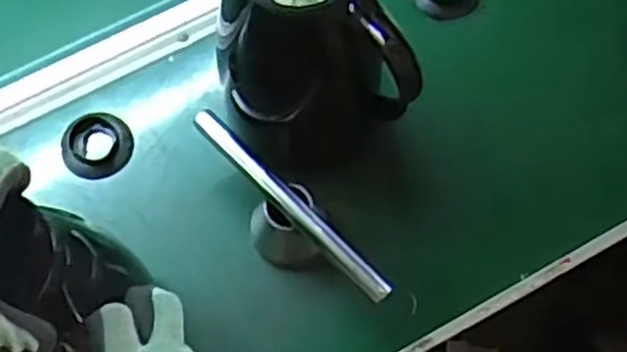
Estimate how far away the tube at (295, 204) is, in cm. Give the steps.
Opposite edges: (198, 112), (385, 298)
True size ~ 19.8 cm
Apparent size = sqrt((385 - 198)**2 + (298 - 112)**2) = 264 px
Focal length ~ 770 px
Distance from the camera = focal length * true size / apparent size = 770 * 19.8 / 264 = 57.8 cm
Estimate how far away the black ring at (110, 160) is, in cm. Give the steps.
Opposite edges: (61, 146), (134, 146)
True size ~ 6.3 cm
Apparent size = 134 - 61 = 73 px
Distance from the camera = focal length * true size / apparent size = 770 * 6.3 / 73 = 66.5 cm
